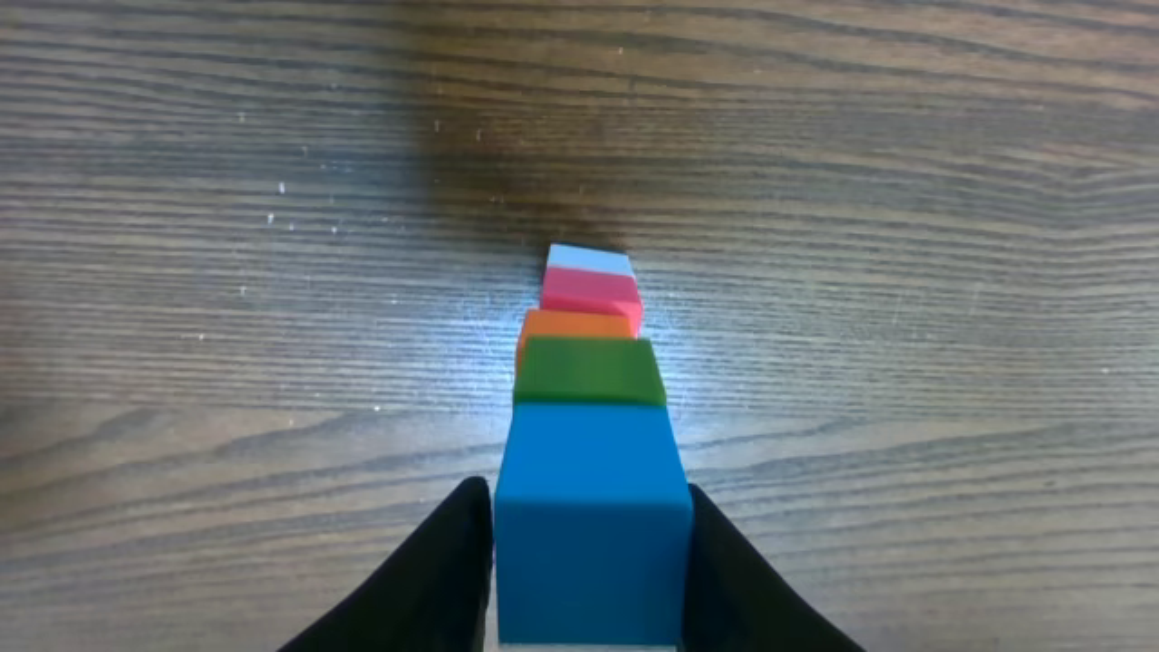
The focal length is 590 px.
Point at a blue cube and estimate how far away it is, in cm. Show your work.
Position in the image: (593, 500)
Edge pixels: (494, 522), (690, 526)
Apparent size = sqrt((690 - 494)**2 + (526 - 522)**2) = 196 px
True size ~ 2.5 cm
Distance from the camera = focal length * true size / apparent size = 590 * 2.5 / 196 = 7.5 cm
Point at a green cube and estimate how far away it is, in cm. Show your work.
Position in the image: (582, 370)
Edge pixels: (520, 370), (658, 371)
Apparent size = sqrt((658 - 520)**2 + (371 - 370)**2) = 138 px
True size ~ 2.5 cm
Distance from the camera = focal length * true size / apparent size = 590 * 2.5 / 138 = 10.7 cm
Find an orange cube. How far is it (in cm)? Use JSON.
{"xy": [545, 323], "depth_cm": 13.3}
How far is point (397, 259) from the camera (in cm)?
19.7
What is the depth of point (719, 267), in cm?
19.8
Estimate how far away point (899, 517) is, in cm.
23.3
